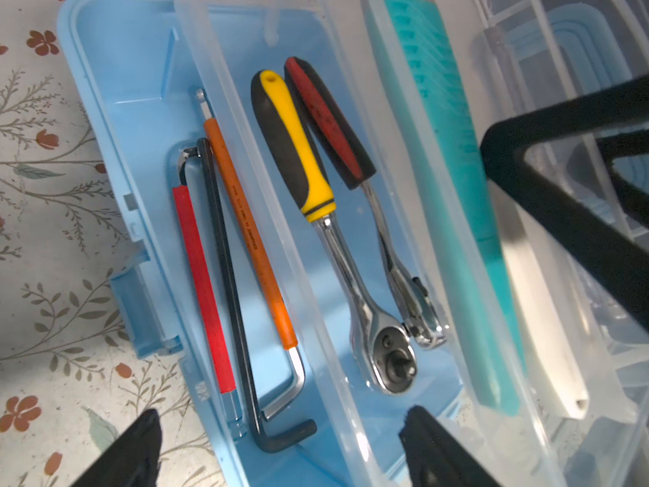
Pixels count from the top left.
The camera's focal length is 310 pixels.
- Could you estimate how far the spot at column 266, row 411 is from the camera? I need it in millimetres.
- Approximately 201 millimetres
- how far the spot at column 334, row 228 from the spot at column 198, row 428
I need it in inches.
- Approximately 5.6 inches
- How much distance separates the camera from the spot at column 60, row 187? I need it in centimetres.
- Approximately 16.2 centimetres
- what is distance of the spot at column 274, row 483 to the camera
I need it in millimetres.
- Approximately 189 millimetres
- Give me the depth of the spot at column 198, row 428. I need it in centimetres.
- Approximately 17.8 centimetres
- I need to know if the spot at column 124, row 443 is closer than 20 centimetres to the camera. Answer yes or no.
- Yes
